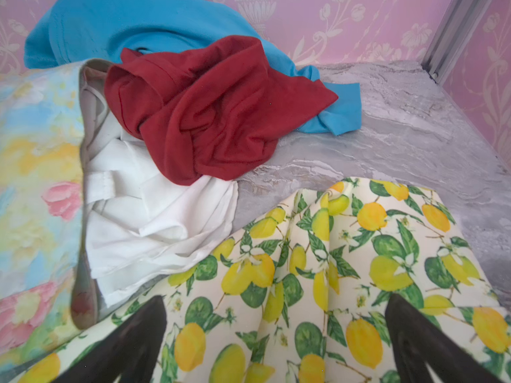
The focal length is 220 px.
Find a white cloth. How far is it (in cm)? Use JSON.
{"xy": [158, 225], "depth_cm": 18.4}
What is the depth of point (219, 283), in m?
0.158
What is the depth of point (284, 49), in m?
0.402
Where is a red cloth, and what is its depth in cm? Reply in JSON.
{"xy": [206, 103], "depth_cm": 21.7}
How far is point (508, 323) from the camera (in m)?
0.138
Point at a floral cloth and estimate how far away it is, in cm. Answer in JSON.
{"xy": [18, 128], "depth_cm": 20.4}
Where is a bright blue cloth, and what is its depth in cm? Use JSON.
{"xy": [100, 19], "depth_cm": 25.9}
